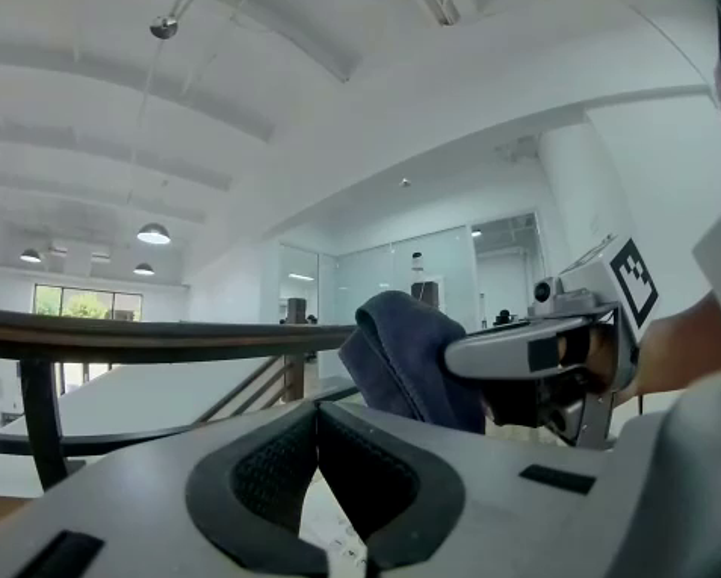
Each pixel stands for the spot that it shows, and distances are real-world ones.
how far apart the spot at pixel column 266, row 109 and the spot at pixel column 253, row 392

4.08 m

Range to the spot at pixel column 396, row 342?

0.15 m

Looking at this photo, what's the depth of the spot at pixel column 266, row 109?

2.90 m

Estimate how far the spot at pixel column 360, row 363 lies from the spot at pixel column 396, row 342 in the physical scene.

0.03 m

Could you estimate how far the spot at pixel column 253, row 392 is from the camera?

2.05 m

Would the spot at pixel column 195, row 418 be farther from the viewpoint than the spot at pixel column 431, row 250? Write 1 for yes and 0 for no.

0

